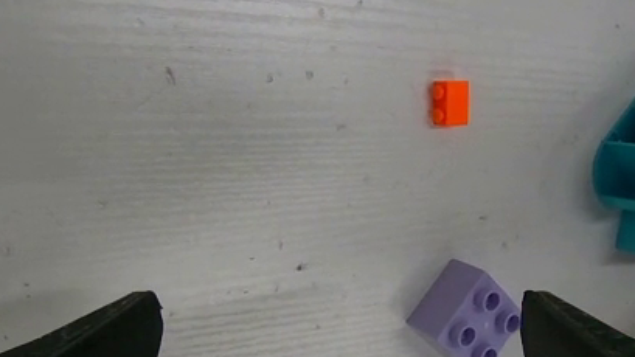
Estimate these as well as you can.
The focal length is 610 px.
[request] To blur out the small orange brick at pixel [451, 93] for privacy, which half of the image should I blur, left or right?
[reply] Right.
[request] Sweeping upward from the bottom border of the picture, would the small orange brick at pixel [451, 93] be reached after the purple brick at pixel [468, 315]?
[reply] Yes.
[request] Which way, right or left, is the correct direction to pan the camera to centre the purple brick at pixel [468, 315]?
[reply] Right.
